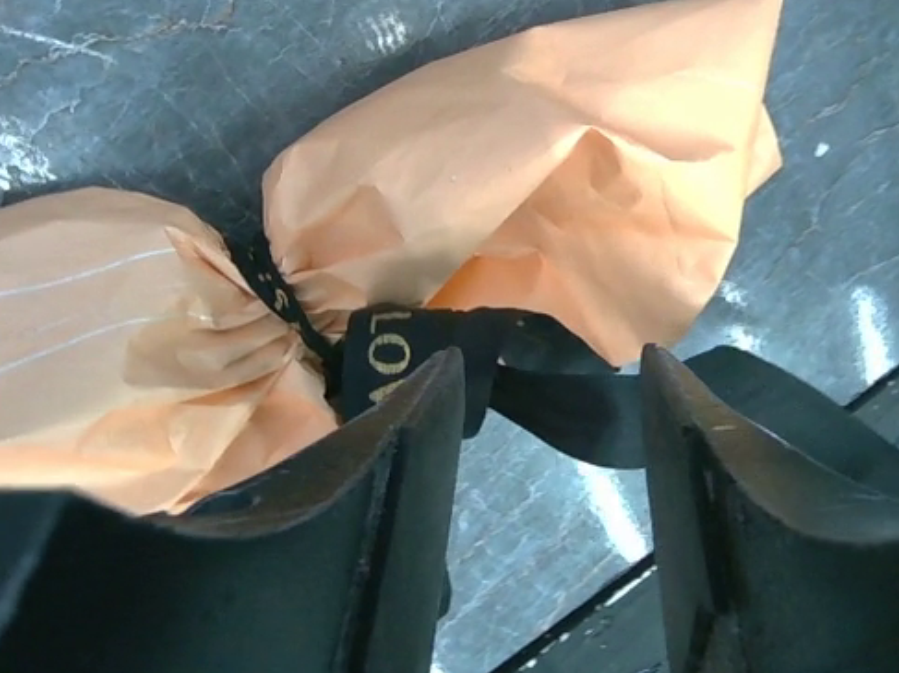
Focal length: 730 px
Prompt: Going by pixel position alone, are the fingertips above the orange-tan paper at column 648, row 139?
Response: no

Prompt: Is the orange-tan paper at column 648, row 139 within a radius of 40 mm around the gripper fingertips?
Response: no

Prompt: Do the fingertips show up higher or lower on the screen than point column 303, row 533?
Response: higher

